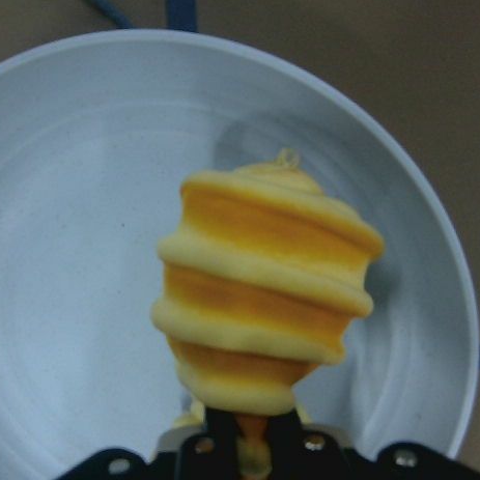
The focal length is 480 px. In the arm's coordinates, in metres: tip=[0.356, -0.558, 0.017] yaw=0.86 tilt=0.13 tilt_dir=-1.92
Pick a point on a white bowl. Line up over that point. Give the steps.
White bowl: at (26, 204)
Going straight down, the gripper lands at: (247, 378)
Gap right in the picture ≈ -0.077 m
Gap up in the picture ≈ 0.067 m
Picture right, in the arm's axes = (cos(yaw), sin(yaw)) = (cos(0.86), sin(0.86)) = (0.652, 0.758)
Picture up, in the arm's axes = (-sin(yaw), cos(yaw)) = (-0.758, 0.652)
Move = gap right * picture right + gap up * picture up = -0.077 * (0.652, 0.758) + 0.067 * (-0.758, 0.652) = (-0.101, -0.015) m
New position = tip + move = (0.356, -0.558) + (-0.101, -0.015) = (0.255, -0.573) m
Length of the move = sqrt((-0.101)^2 + (-0.015)^2) = 0.102 m
Lined up before moving (within 0.02 m)? 0.102 >= 0.02, so no
